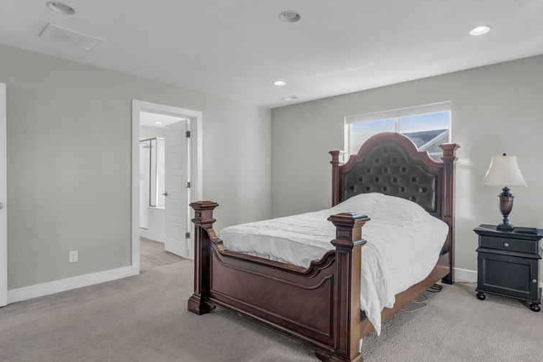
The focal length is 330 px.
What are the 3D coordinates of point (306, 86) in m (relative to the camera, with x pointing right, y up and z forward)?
(0.48, 1.26, 4.34)

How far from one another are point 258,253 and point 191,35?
6.42 feet

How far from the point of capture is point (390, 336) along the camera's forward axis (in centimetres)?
235

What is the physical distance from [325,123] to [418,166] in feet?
5.54

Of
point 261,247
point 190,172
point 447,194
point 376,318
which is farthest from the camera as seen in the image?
point 190,172

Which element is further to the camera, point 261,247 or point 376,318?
point 261,247

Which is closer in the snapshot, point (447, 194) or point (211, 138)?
point (447, 194)

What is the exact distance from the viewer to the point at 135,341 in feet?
8.12

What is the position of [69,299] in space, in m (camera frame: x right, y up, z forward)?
(-1.93, -1.14, 3.39)

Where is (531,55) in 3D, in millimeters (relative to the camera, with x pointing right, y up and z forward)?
(2625, 1268, 3036)

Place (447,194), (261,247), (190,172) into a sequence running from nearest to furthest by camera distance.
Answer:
(261,247), (447,194), (190,172)

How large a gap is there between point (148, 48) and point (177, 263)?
9.29 feet

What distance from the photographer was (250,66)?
3.65 m

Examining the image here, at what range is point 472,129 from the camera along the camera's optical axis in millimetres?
3468

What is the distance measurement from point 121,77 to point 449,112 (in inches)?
154

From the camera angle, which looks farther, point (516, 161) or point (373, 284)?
point (516, 161)

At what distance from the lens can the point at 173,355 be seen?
2250 mm

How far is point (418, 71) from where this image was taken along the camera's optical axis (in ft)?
11.8

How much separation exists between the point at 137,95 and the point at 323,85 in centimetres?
232

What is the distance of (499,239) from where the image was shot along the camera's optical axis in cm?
289

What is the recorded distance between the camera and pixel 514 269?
9.20 feet

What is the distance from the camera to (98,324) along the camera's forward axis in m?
2.78

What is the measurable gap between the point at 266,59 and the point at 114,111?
189 centimetres
